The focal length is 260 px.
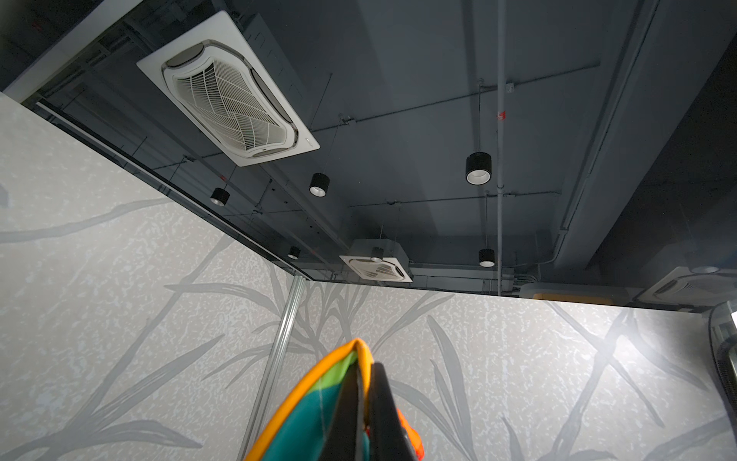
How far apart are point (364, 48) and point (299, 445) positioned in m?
2.612

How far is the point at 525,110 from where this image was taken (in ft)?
7.720

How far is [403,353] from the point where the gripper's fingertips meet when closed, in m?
0.679

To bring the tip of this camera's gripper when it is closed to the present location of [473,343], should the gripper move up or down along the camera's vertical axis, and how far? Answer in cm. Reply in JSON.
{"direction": "down", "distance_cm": 21.8}

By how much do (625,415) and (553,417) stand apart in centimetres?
12.1

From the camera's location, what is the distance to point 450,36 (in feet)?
6.579

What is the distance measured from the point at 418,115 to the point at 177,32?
207.0 centimetres

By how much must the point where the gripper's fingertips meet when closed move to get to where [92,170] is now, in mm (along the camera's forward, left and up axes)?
(373, 496, 151)

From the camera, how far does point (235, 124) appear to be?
199.7 centimetres

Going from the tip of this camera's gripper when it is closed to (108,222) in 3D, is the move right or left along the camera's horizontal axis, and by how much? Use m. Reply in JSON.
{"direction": "left", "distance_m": 0.489}

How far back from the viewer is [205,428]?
2.134 feet

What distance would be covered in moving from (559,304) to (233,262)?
2.769ft

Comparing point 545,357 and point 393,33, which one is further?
point 393,33

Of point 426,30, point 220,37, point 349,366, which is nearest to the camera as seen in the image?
point 349,366

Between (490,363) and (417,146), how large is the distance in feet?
8.658

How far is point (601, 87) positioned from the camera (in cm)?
194.4

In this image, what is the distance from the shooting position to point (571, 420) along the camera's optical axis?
0.526 metres

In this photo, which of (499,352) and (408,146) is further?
(408,146)

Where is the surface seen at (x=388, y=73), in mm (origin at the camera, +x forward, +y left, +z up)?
(2348, -196, 1324)

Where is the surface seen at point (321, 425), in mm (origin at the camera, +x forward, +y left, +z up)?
(88, 15, -62)

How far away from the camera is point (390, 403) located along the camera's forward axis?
72 mm

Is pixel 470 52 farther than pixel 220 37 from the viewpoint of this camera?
Yes

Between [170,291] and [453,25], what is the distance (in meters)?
2.346

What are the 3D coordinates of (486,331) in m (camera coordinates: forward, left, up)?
(0.653, -0.303, -0.241)

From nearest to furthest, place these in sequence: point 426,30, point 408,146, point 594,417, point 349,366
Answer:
point 349,366, point 594,417, point 426,30, point 408,146

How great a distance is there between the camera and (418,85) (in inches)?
93.71

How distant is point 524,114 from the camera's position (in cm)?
239.4
